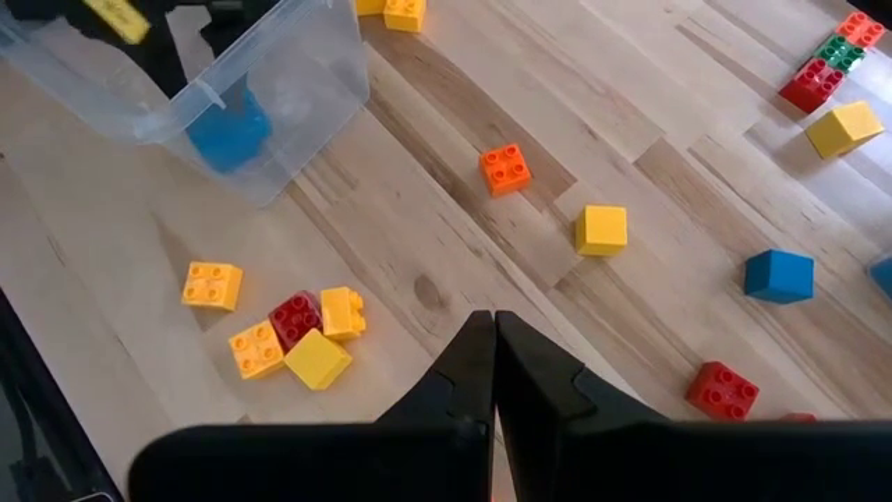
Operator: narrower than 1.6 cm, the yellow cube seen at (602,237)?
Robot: no
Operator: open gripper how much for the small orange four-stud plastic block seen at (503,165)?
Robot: about 3.3 cm
